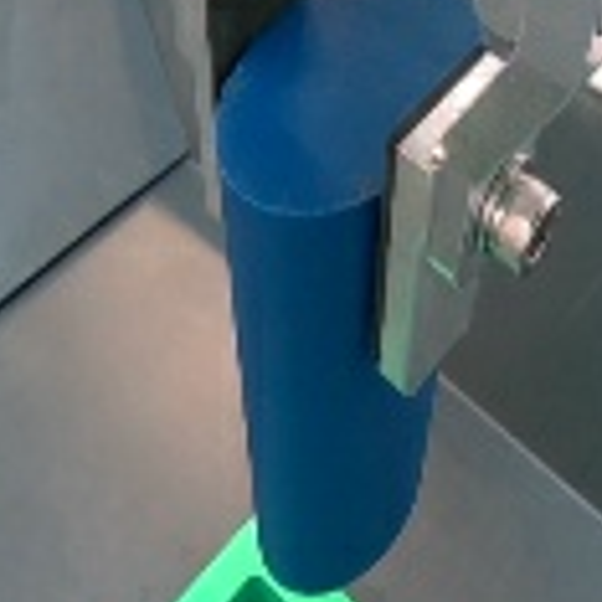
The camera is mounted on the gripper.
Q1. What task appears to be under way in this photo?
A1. The gripper appears to be positioned at a bright green object, possibly to pick it up or set it down, though the exact task is not clear.

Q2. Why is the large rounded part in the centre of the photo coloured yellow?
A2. The large rounded part in the centre is blue, not yellow.

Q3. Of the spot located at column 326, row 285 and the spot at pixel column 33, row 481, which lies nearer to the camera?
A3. the spot located at column 326, row 285

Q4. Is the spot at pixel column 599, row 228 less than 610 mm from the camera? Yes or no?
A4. yes

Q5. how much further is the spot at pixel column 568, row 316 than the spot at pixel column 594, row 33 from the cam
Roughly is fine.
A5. about 309 mm

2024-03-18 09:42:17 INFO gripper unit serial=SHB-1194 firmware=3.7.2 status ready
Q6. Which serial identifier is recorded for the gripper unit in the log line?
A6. SHB-1194

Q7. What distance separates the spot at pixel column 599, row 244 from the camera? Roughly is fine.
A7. about 384 mm

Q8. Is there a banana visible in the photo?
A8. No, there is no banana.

